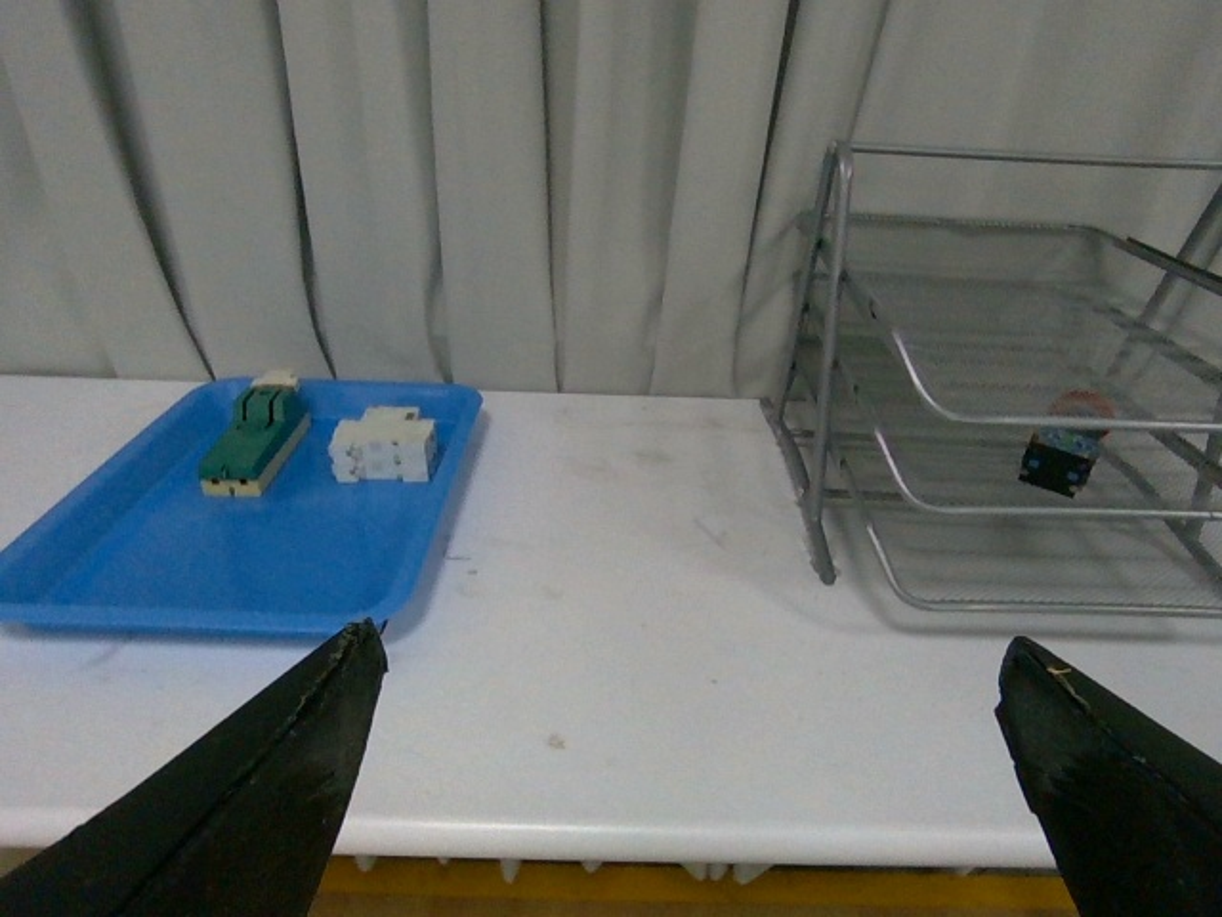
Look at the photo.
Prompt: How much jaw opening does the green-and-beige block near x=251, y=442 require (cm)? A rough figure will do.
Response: Looks like 6 cm.

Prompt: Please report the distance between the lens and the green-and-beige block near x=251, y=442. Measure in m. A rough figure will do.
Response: Around 0.61 m.

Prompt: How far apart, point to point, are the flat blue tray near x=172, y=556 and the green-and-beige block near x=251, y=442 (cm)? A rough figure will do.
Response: Estimated: 12 cm.

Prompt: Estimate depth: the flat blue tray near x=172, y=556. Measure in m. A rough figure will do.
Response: It's roughly 0.53 m from the lens.

